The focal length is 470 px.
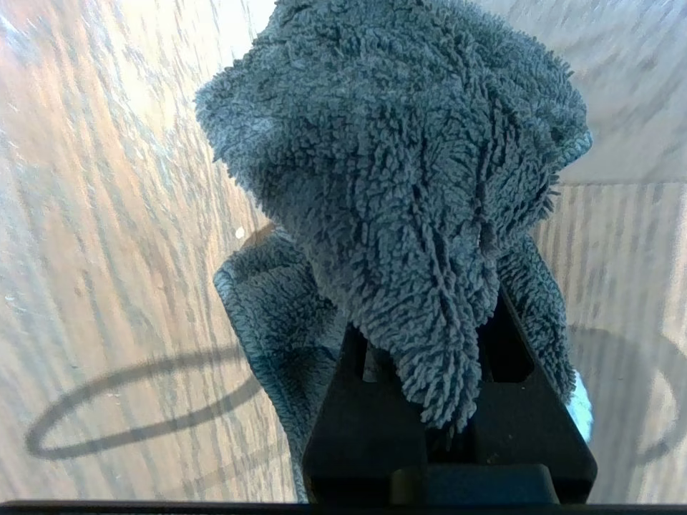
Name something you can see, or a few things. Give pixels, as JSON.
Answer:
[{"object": "cloth", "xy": [398, 179]}]

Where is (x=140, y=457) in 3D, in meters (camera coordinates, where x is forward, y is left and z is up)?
(0.186, 0.078, -0.077)

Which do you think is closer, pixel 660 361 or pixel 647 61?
pixel 647 61

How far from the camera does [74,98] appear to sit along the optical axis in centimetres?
13.5

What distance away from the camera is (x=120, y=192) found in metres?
0.14

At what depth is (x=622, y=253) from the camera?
0.13m

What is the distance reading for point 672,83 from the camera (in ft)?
0.37

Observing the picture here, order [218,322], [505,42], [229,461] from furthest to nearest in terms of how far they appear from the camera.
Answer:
[229,461] > [218,322] > [505,42]

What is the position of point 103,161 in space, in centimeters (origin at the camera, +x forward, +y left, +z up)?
(14.1, 6.9, 2.8)

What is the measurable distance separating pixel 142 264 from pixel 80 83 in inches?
2.11

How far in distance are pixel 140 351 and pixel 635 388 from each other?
169 mm

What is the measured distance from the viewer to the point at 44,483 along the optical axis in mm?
197

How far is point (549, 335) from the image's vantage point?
0.11 meters

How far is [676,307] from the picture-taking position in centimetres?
13.6

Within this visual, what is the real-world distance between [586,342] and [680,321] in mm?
29

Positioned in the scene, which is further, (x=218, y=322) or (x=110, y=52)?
(x=218, y=322)

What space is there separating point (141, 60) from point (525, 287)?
0.12 metres

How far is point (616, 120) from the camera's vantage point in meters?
0.12
